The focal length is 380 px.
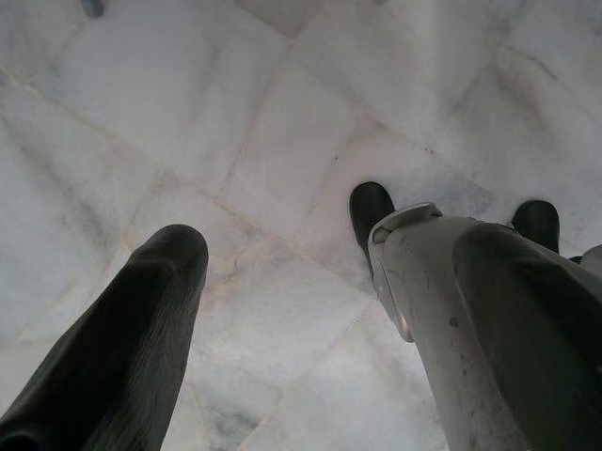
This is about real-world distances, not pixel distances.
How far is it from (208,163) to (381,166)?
0.887 ft

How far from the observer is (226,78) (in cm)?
58.7

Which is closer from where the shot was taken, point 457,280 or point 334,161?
point 457,280

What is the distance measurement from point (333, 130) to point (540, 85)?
0.316 meters

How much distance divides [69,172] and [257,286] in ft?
1.172

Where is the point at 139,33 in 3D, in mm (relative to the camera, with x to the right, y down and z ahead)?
(-255, -300, 586)

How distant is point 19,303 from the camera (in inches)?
25.44

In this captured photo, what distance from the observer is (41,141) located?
0.613 meters

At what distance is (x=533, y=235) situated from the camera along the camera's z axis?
0.565m

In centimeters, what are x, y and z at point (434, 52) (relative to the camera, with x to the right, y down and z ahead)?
(19.5, -26.3, 57.1)

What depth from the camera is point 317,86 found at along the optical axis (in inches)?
22.93

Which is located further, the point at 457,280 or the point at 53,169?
the point at 53,169

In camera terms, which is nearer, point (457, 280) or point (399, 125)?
point (457, 280)

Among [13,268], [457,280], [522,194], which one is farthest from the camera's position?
[13,268]

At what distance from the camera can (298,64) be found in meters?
0.580

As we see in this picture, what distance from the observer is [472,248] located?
0.095 m

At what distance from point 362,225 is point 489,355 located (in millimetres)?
495

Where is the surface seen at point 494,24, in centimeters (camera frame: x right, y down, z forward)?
(28.3, -30.1, 56.5)

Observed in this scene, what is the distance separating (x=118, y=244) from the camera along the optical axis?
2.049ft

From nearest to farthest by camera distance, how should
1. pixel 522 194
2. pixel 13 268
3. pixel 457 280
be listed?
1. pixel 457 280
2. pixel 522 194
3. pixel 13 268

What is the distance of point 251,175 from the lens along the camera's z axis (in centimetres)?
60.1

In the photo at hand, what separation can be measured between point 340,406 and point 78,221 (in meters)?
0.530

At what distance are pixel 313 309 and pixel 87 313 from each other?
56.9cm
